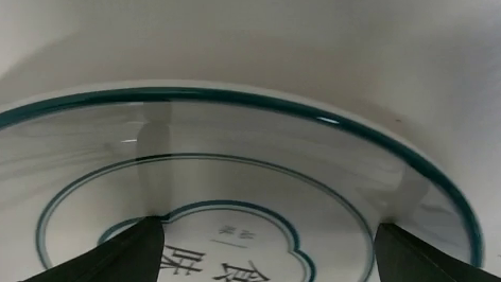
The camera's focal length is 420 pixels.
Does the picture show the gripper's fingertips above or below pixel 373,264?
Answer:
above
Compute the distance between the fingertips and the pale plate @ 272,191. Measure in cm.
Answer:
2.0
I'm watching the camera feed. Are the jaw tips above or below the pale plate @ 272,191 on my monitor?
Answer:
below
